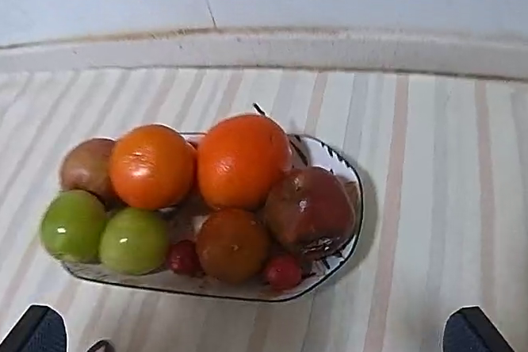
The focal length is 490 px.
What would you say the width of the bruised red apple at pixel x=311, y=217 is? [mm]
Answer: About 61 millimeters.
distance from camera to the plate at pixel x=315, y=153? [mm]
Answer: I'd say 429 millimeters.
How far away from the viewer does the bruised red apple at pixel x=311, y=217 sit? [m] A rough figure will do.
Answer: The camera is 0.34 meters from the bruised red apple at pixel x=311, y=217.
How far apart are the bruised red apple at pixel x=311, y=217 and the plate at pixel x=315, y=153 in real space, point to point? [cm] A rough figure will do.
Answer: Estimated: 10 centimeters.
